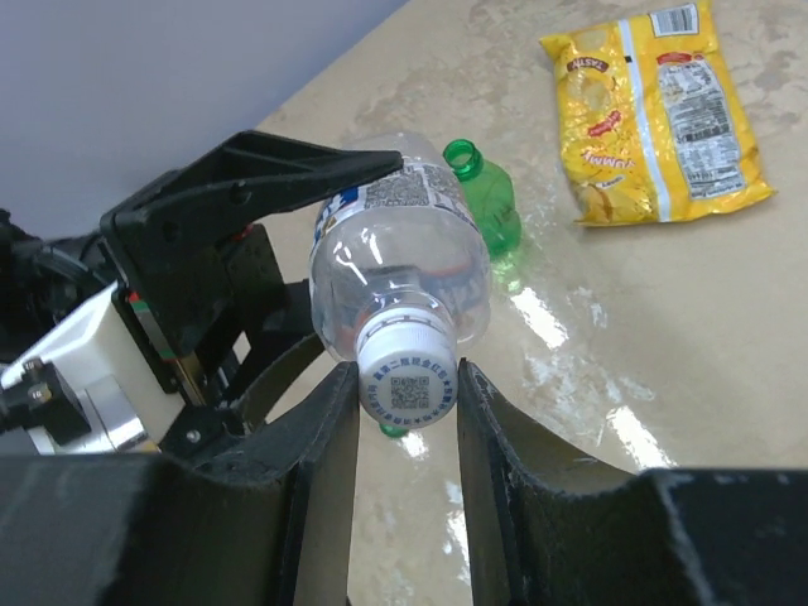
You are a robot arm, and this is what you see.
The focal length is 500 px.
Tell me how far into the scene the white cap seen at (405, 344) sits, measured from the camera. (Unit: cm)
About 13.7 cm.

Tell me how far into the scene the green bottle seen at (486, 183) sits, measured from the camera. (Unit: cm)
About 40.3 cm.

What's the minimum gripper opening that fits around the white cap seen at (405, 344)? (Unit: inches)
About 1.1 in.

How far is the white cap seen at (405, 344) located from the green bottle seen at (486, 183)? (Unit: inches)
About 11.6 in.

